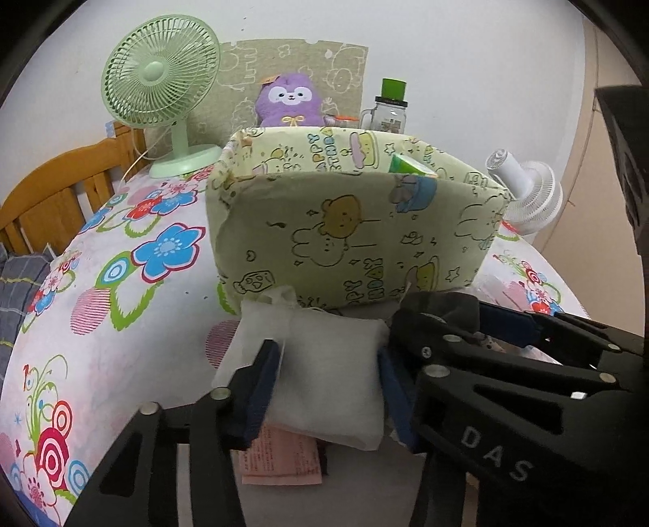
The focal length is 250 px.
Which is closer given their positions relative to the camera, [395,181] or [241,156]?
[395,181]

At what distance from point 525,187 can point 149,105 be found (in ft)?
3.079

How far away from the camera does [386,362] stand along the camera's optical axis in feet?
0.328

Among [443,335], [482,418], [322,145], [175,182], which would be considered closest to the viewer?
[482,418]

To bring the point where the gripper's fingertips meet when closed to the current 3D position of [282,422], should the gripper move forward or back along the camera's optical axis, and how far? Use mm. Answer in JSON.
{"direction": "back", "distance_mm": 32}

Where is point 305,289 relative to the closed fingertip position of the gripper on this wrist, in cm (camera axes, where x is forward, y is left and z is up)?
(1.7, 1.2, 3.1)

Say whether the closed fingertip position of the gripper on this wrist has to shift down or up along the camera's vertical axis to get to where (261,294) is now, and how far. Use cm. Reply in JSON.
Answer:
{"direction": "up", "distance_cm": 2.8}

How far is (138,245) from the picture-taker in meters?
0.218

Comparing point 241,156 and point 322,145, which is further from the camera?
point 322,145

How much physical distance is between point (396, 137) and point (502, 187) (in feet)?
0.456

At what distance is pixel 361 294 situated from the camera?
166mm

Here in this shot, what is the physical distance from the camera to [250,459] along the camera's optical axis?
96 millimetres

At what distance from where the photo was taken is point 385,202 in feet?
0.379

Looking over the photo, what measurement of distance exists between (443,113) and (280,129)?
624 mm

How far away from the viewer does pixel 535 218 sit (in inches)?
20.56

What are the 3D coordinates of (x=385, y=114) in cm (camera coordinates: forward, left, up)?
(42.8, -12.2, 35.4)

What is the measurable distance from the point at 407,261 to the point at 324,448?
12.1 centimetres

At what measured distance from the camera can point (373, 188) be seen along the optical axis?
4.30 inches

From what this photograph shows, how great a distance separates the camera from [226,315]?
0.166 meters

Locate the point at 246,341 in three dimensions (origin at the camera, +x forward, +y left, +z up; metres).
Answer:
(0.119, 0.040, -0.030)

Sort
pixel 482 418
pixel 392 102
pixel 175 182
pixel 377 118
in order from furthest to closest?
pixel 377 118, pixel 392 102, pixel 175 182, pixel 482 418

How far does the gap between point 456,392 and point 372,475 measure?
88mm

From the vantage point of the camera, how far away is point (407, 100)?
0.516 metres

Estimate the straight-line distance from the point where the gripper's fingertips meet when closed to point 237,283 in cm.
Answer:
6.0

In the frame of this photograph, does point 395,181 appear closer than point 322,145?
Yes

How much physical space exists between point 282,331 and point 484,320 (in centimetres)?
11.6

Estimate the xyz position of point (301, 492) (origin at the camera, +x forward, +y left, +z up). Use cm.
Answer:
(9.1, 1.3, -10.3)
